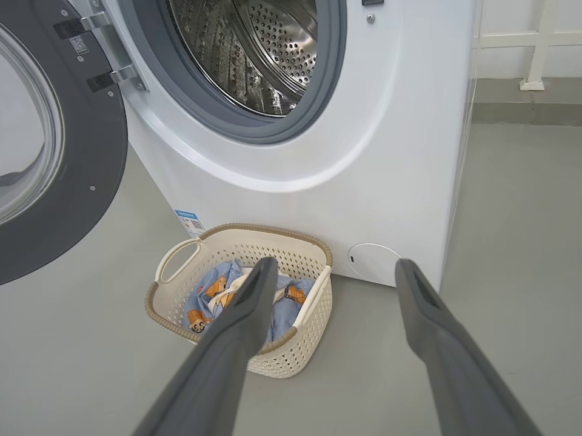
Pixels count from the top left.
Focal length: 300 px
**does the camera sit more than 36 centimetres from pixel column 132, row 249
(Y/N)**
Y

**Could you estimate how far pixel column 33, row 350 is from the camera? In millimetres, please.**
It's roughly 647 millimetres from the lens.

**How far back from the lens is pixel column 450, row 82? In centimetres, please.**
The depth is 26.1 centimetres.

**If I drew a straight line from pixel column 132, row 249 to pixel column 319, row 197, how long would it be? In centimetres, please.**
About 60.1 centimetres.

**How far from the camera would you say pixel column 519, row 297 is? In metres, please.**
0.456 metres, roughly.

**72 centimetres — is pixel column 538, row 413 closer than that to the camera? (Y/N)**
Y

